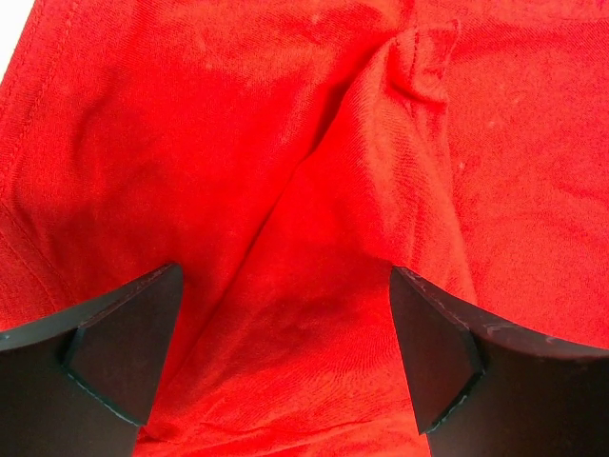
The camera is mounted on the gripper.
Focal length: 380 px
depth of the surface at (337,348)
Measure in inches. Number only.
7.0

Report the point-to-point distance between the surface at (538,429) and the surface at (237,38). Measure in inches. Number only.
5.1

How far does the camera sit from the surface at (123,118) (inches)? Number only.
4.8

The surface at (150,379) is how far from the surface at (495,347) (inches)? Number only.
4.0

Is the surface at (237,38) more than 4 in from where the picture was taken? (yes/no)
Yes

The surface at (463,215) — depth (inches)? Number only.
7.0

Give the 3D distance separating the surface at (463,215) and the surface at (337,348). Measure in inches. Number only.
3.5

